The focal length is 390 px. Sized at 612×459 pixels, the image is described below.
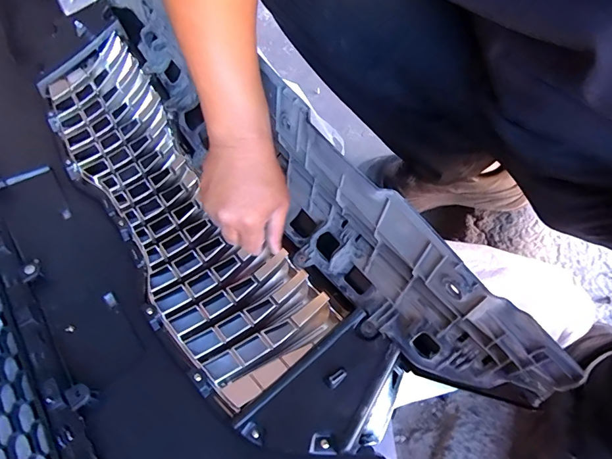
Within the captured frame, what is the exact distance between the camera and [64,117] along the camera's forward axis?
0.695 meters

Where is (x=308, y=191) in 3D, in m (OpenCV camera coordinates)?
(0.003, -0.047, 0.482)

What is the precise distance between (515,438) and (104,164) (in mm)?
700

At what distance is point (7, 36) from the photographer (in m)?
0.777

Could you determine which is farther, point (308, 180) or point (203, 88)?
point (308, 180)

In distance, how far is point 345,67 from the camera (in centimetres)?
43.4

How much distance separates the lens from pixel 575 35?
0.481 feet

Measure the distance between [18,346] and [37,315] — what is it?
0.051 meters

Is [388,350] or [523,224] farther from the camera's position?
[523,224]

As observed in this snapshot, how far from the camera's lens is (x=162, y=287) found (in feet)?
1.752

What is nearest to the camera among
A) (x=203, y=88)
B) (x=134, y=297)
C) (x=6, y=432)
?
(x=203, y=88)

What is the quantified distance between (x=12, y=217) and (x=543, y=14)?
71.5 centimetres

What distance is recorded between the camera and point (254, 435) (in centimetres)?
42.2

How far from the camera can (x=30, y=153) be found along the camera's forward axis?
83.1 cm

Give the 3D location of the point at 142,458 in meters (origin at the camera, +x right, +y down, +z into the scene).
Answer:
(-0.189, 0.265, 0.456)

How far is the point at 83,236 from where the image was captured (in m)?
0.622

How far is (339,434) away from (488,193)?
39.3 cm

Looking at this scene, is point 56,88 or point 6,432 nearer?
point 6,432

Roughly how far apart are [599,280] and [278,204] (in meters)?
0.467

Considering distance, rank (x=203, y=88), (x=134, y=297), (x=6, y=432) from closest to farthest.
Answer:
(x=203, y=88)
(x=6, y=432)
(x=134, y=297)

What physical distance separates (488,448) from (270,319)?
0.289m

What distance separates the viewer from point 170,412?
49.2cm

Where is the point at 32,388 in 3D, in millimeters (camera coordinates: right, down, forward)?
(-319, 186, 461)
